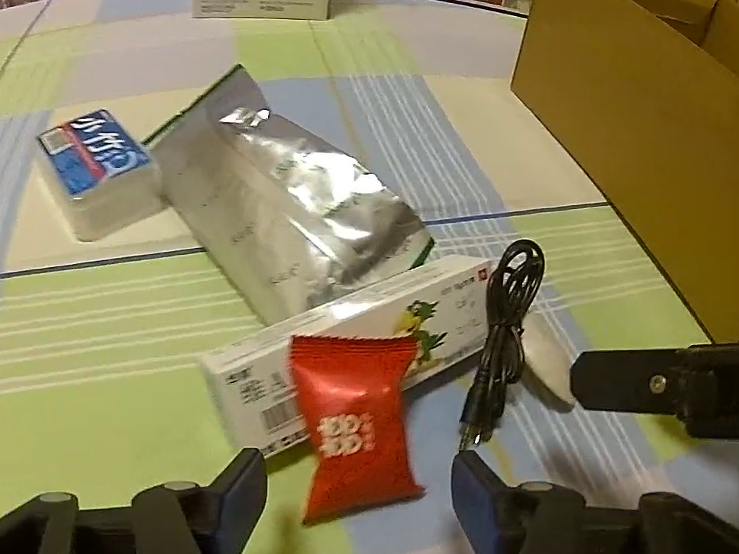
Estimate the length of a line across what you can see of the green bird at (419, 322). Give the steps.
Actual size ≈ 2.1 cm
Edge pixels: (408, 307), (437, 348)
Size in pixels = √((437 - 408)² + (348 - 307)²) = 50 px
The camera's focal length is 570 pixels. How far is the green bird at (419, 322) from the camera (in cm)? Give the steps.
Distance = focal length × actual size / size in pixels = 570 × 2.1 / 50 = 23.9 cm
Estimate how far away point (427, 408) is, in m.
0.242
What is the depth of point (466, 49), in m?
0.483
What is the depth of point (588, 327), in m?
0.284
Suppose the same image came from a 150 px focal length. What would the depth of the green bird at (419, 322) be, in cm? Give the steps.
Distance = focal length × actual size / size in pixels = 150 × 2.1 / 50 = 6.3 cm
